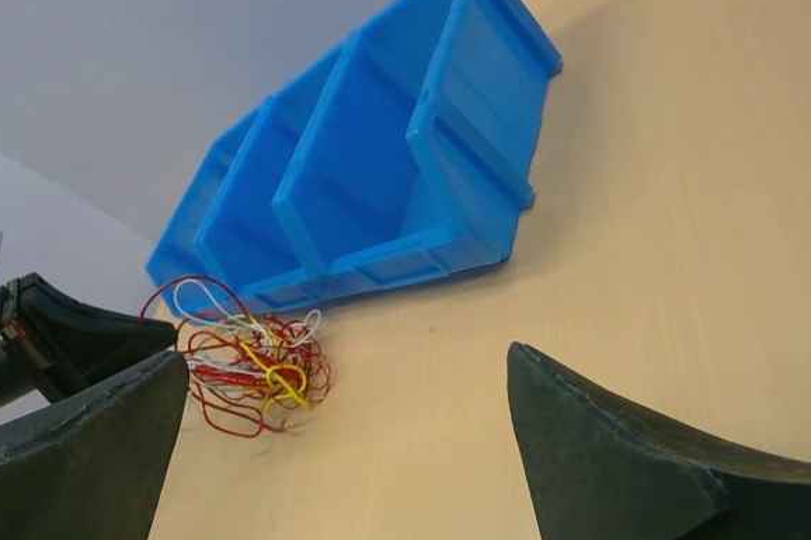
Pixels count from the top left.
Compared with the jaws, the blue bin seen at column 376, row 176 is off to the right.
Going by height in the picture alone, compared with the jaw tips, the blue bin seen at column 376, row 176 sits higher.
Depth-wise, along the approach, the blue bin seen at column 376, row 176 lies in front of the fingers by 29cm.
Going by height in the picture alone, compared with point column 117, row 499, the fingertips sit higher.
